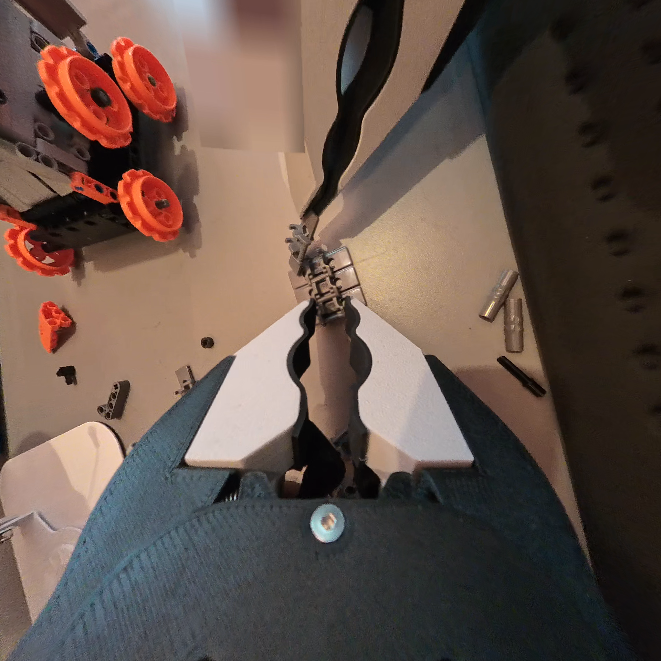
> Taking the spot at pixel (622, 146) as the reference, how far behind it is the spot at pixel (487, 94) in depth in mm?
24
> Depth estimate for the short grey track strip at (327, 286), please. Give it in mm.
156
> For this image, determine the depth of the spot at pixel (434, 132). Give it in mm.
142
